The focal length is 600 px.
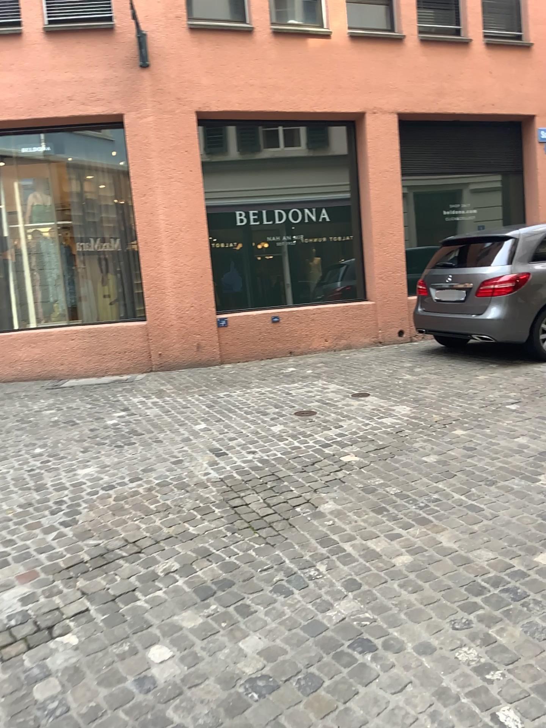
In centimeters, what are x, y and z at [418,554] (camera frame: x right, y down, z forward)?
(68, 93, 283)

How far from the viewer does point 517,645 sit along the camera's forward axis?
2.18 m

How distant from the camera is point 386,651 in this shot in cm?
220

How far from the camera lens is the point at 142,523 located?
3.33 m

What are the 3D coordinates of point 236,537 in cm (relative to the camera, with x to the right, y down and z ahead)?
(-18, 94, 313)

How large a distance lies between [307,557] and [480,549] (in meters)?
0.81

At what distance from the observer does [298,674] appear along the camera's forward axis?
6.90 ft

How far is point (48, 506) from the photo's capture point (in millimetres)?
3588

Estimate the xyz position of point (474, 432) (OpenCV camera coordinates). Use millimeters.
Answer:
(1475, 553, 4391)

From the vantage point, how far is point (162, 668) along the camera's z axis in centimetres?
217

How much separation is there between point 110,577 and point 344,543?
113cm

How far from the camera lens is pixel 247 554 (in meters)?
2.94

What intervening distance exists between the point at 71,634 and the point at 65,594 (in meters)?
0.31

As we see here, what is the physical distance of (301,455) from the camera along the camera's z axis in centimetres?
429

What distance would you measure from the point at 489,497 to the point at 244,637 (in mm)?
1672

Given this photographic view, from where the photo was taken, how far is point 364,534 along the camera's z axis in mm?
3070
